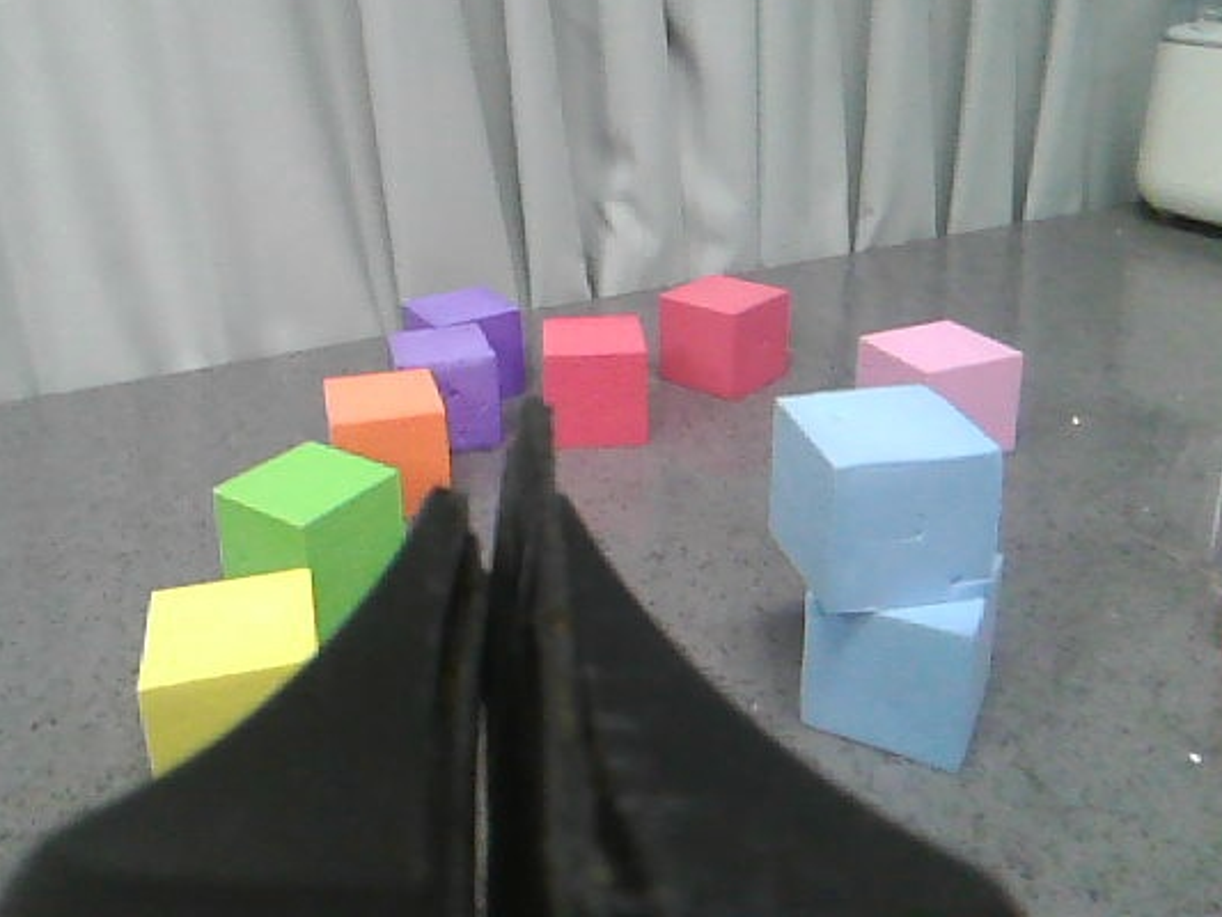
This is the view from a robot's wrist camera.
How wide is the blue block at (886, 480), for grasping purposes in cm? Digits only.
8.2
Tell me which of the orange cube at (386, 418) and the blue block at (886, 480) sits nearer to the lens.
blue block
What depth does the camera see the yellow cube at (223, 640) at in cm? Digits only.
40.0
